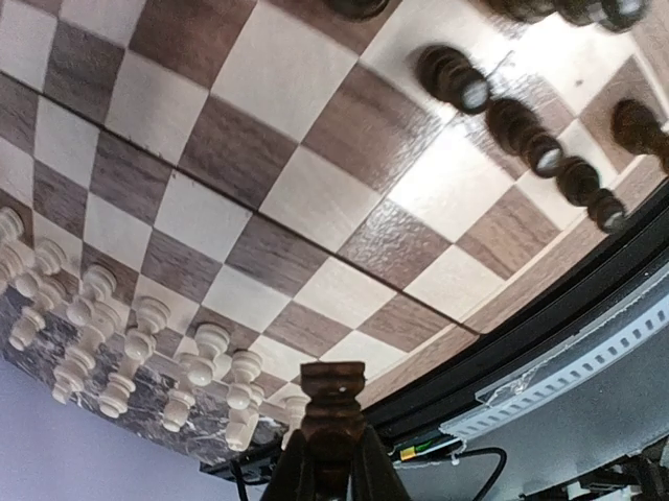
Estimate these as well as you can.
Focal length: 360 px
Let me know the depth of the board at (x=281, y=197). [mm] 112 mm.
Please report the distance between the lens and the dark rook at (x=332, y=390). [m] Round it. 0.08 m.
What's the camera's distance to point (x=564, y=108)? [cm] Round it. 8 cm.
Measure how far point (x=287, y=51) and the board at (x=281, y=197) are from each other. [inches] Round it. 2 in.
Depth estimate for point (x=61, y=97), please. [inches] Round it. 4 in.
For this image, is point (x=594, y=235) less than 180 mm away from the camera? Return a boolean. True
